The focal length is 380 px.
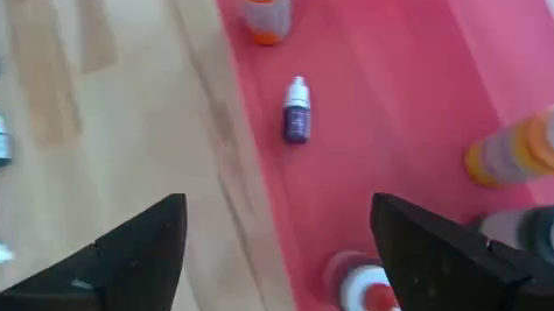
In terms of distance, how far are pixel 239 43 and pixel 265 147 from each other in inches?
3.42

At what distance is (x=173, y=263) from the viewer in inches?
3.50

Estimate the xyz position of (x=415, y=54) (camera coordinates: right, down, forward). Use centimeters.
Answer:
(10.4, -7.7, 29.3)

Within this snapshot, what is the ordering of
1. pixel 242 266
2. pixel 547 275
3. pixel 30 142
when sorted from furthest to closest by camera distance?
1. pixel 30 142
2. pixel 242 266
3. pixel 547 275

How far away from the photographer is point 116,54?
30.0cm

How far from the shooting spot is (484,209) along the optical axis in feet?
0.879

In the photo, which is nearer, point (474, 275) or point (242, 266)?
point (474, 275)

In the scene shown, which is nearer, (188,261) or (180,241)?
(180,241)

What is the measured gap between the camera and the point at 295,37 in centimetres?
29.8

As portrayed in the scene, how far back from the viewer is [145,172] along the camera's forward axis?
27.9 cm

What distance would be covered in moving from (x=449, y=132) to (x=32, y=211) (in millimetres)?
314

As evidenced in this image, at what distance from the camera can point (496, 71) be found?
28.8 centimetres

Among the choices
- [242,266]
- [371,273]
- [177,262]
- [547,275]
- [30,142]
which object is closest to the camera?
[547,275]

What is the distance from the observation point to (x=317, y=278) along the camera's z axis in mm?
261

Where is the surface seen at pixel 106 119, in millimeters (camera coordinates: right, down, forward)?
(-133, -28, 289)

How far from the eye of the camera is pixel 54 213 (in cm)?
27.4

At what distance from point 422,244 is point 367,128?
0.200m

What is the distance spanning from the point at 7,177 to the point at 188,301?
0.562 feet

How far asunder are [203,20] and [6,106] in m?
0.175

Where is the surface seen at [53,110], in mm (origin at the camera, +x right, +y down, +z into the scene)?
(-179, -36, 292)

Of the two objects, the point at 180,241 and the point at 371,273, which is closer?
the point at 180,241

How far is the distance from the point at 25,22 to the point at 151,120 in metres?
0.148

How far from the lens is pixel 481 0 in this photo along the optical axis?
11.71 inches
